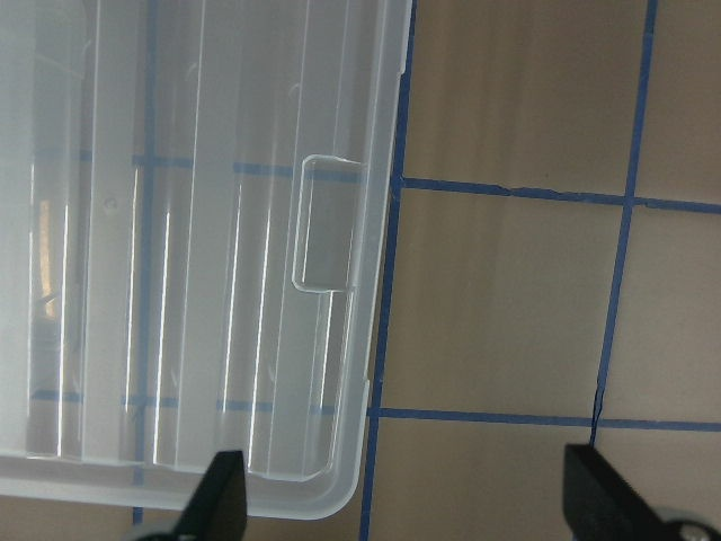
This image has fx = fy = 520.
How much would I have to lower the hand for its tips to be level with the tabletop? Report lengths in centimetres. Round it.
37 centimeters
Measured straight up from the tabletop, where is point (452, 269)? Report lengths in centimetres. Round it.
0 centimeters
